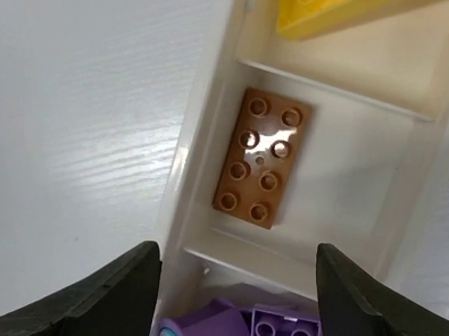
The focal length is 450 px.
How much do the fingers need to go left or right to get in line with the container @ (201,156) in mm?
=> left by 16 mm
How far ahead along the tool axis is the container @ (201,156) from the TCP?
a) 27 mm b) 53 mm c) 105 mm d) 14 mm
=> b
